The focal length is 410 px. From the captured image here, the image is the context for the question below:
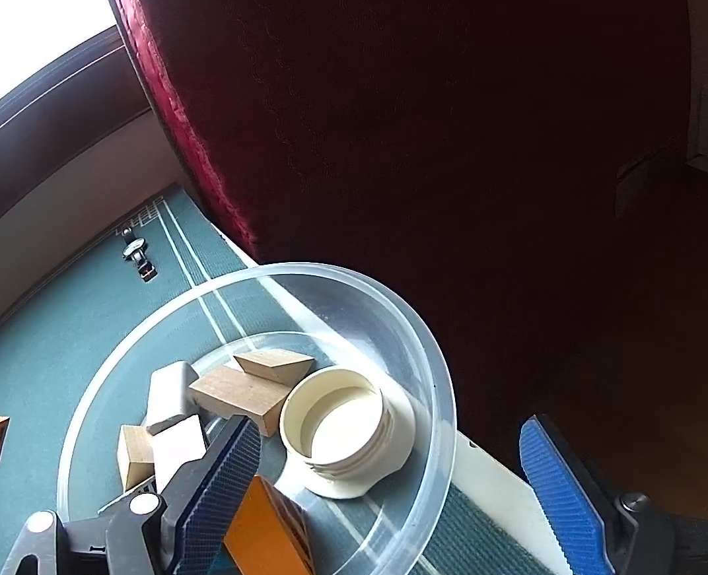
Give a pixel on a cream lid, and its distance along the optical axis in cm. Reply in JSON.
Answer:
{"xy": [341, 430], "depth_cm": 17.3}

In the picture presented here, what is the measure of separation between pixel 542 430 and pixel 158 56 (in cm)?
37.1

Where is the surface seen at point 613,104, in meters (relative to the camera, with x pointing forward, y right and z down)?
(0.626, 0.503, -0.375)

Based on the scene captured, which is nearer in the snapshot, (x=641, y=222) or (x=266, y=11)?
(x=266, y=11)

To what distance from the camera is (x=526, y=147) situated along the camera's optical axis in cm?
51.3

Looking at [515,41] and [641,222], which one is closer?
[515,41]

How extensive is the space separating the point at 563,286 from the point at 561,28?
1.598ft

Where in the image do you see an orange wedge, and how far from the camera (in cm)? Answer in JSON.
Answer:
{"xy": [267, 544], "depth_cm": 13.4}

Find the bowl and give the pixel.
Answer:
(422, 480)

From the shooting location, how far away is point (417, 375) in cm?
17.2

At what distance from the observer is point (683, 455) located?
0.59m

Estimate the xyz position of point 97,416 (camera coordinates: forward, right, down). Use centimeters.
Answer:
(20.9, -16.3, 7.7)

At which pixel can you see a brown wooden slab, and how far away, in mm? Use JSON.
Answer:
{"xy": [240, 396], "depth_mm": 196}

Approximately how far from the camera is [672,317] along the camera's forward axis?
0.83m

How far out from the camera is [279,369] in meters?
0.20

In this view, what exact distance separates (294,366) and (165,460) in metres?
0.08

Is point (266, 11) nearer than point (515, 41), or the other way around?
point (266, 11)

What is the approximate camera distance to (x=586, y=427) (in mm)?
715

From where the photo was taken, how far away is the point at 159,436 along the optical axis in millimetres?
180

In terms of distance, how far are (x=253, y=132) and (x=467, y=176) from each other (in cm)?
26.4

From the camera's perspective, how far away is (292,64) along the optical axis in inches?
12.64
